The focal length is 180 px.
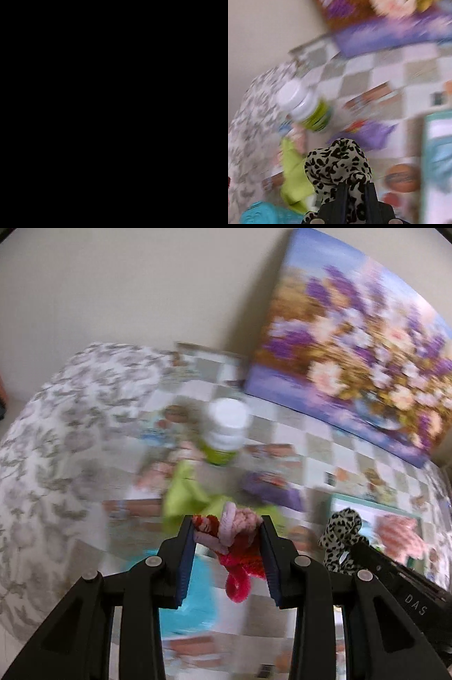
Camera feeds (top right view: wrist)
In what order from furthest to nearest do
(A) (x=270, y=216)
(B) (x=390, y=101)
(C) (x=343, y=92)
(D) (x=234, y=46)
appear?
1. (D) (x=234, y=46)
2. (C) (x=343, y=92)
3. (B) (x=390, y=101)
4. (A) (x=270, y=216)

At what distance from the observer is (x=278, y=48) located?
587 mm

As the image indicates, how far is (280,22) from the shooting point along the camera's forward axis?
502 mm

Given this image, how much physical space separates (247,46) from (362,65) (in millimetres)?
475

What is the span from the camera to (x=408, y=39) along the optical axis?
33.8cm

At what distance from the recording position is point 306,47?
489 millimetres

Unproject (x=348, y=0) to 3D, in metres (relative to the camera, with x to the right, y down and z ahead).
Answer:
(0.013, -0.229, 0.324)

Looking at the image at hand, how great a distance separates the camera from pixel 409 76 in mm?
303

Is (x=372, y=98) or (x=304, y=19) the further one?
(x=304, y=19)

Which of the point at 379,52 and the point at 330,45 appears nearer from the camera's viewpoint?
the point at 379,52

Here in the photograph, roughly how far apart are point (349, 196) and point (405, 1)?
13.48 inches

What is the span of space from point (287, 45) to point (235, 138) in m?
0.347

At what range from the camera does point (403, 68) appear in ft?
1.050

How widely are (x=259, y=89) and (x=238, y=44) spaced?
20.8 cm

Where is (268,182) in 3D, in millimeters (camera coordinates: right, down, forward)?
(-153, 141, 346)

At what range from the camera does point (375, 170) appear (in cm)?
24.4

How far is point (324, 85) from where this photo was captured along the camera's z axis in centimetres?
41.3

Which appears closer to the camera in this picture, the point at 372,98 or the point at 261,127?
the point at 372,98

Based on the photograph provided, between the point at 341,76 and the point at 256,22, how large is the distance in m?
0.371

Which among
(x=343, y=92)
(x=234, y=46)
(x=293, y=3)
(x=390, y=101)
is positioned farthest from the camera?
(x=234, y=46)

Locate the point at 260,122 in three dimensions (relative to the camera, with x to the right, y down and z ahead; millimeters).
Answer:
(-226, 25, 486)

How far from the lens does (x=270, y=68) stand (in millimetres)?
666

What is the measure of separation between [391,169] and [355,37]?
28.3 cm
